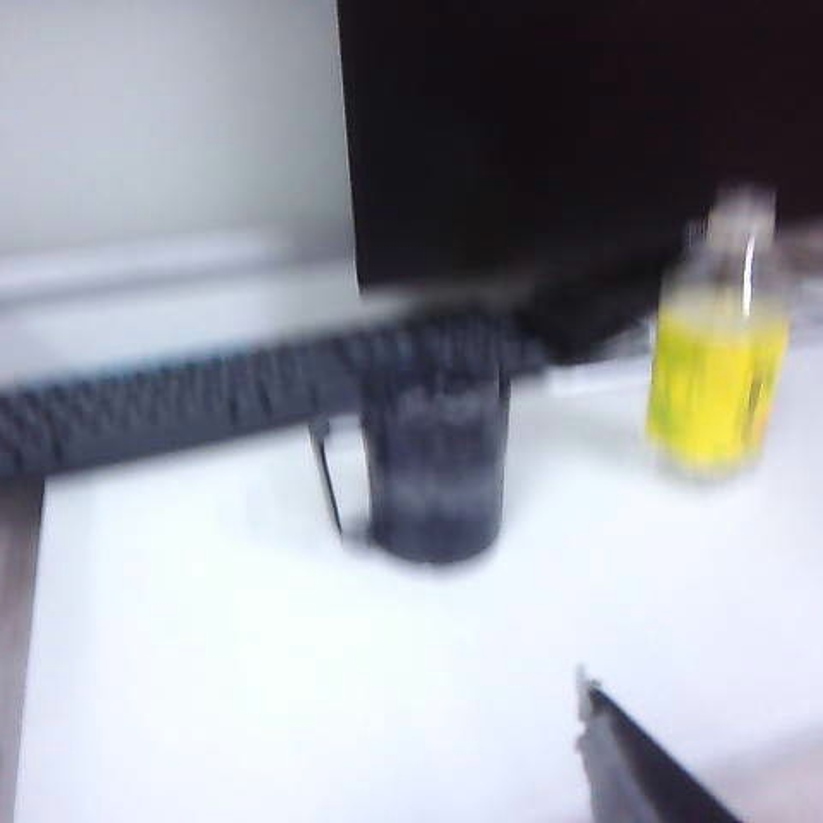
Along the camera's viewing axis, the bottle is 0.414 meters out.
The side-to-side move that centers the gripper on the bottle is 0.199 meters to the right.
